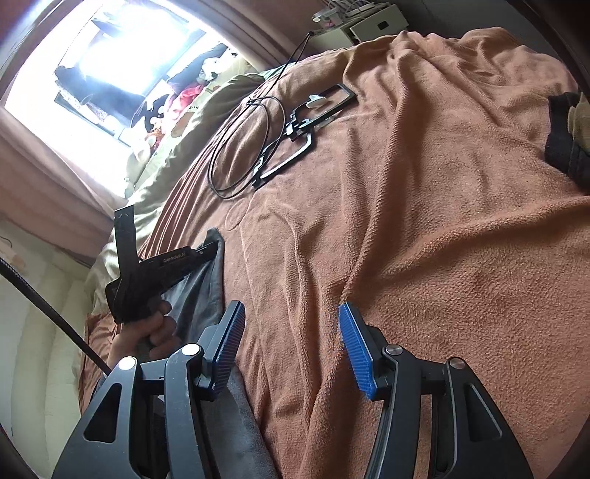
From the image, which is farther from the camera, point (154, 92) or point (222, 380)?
point (154, 92)

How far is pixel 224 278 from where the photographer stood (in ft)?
0.864

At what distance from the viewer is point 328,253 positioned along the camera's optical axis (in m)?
0.166

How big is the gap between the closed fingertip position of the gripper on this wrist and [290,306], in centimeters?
3.5

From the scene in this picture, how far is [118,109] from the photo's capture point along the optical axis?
1005mm

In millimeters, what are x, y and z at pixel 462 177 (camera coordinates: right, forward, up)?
(109, 116, 48)

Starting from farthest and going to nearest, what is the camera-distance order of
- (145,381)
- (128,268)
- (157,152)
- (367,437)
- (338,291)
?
(157,152), (128,268), (338,291), (367,437), (145,381)

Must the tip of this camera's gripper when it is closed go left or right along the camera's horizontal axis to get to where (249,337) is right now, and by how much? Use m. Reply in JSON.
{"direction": "left", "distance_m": 0.039}

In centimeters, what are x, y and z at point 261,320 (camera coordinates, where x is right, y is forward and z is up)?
(-2.7, 18.5, -5.7)

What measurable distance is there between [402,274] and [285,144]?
24.7 cm

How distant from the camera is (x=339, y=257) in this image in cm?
15.5

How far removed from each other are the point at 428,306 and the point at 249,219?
224mm

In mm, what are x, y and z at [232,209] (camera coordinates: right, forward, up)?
(-91, 329, 61)

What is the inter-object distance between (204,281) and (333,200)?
0.190 m

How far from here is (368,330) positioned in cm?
9.2

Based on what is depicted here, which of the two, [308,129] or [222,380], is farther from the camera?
[308,129]

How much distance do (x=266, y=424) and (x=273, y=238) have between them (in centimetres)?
16.5

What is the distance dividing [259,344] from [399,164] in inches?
6.84

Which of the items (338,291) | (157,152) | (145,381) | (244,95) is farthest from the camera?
(157,152)

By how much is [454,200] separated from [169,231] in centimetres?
51.8

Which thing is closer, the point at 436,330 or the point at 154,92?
the point at 436,330

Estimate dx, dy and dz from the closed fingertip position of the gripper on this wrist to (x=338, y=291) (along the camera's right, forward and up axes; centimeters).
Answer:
(2.6, 1.3, 1.2)

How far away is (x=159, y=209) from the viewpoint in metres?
0.755

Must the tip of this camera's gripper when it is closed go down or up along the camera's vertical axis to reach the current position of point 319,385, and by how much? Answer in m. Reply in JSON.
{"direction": "down", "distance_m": 0.043}

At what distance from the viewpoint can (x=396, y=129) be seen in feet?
0.497

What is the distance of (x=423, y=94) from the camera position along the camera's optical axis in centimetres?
15.6

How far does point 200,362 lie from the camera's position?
0.073 meters
